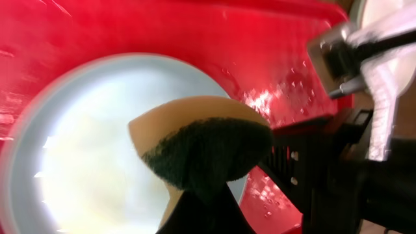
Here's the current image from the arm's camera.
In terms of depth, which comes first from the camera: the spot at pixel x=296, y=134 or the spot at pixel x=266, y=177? The spot at pixel x=296, y=134, I think.
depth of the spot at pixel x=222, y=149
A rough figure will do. Maybe 8 centimetres.
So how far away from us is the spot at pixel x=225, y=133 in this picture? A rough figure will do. I'd estimate 8 centimetres.
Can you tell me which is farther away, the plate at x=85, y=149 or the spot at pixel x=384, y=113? The plate at x=85, y=149, it's more distant.
